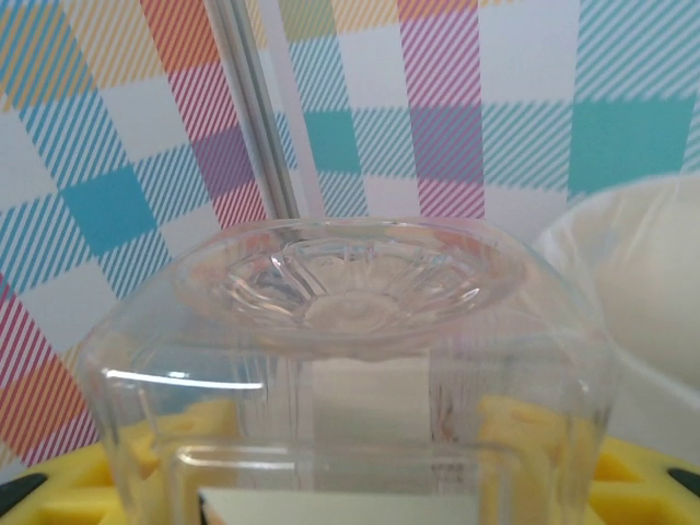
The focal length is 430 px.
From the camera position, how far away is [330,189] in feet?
2.112

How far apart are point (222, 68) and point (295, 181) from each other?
19.1 centimetres

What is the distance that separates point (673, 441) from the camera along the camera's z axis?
164 mm

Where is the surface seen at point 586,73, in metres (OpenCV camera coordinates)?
(0.210, -0.165, 0.369)

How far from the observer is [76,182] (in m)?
0.483

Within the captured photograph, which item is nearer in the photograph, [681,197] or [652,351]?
[681,197]

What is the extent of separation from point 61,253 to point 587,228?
1.727 ft

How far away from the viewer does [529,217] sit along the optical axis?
1.527 ft

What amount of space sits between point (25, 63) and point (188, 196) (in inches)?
8.79

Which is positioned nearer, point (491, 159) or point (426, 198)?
point (491, 159)

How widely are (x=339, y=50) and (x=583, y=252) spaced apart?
37.6 centimetres

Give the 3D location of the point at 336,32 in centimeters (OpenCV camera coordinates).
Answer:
(-1.0, -27.4, 50.4)

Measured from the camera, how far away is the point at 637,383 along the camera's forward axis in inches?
6.79

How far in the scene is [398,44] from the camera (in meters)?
0.464

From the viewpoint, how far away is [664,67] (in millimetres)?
334

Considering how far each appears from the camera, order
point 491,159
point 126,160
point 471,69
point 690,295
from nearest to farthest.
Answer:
point 690,295, point 471,69, point 491,159, point 126,160

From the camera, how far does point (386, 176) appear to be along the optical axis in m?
0.565

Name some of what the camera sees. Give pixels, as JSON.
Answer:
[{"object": "clear bottle", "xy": [350, 328]}]
